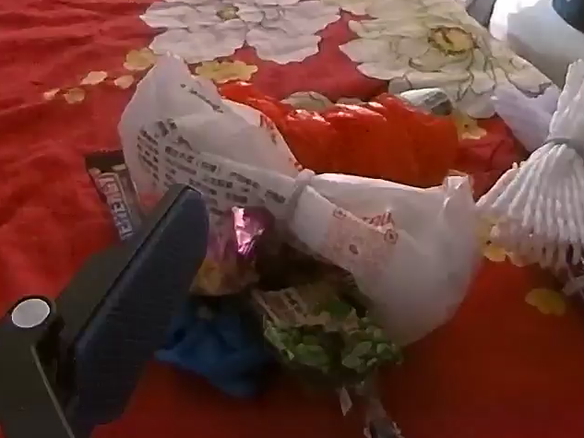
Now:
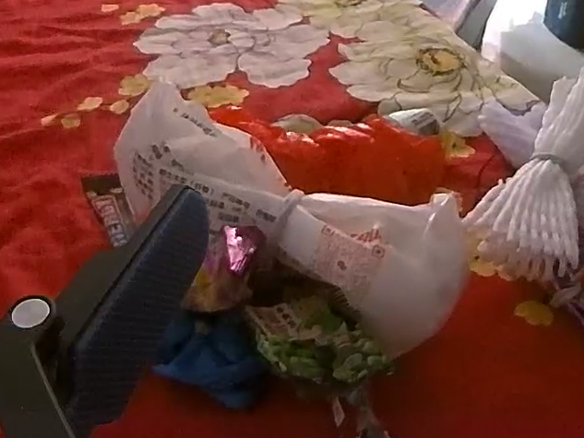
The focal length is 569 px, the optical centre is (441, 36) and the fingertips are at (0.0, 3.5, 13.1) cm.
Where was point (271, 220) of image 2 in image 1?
[281, 201]
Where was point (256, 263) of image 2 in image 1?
[264, 246]
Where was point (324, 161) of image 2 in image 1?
[335, 141]
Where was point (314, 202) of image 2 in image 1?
[325, 183]
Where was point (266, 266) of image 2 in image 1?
[274, 249]
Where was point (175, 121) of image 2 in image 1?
[182, 98]
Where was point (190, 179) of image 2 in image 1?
[197, 158]
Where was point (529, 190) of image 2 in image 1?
[543, 174]
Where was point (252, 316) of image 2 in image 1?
[259, 301]
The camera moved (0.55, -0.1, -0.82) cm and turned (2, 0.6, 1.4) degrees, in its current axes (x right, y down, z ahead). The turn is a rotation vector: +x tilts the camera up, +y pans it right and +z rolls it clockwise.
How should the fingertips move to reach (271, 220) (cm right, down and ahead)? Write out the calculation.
In image 1: (281, 201)
Lens distortion: too large to triangulate
Depth ≈ 21.4 cm
Right of the camera ≈ -6.8 cm
Down from the camera ≈ 7.5 cm
From the fingertips = (right, down, depth) − fingertips = (-6.8, 7.5, 21.4) − (0.0, 3.5, 13.1) = (-6.8, 4.0, 8.3) cm
Between the fingers? no
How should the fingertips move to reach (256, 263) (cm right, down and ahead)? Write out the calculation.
In image 1: (264, 246)
Lens distortion: too large to triangulate
Depth ≈ 20.4 cm
Right of the camera ≈ -7.3 cm
Down from the camera ≈ 9.0 cm
From the fingertips = (right, down, depth) − fingertips = (-7.3, 9.0, 20.4) − (0.0, 3.5, 13.1) = (-7.3, 5.5, 7.3) cm
Between the fingers? no
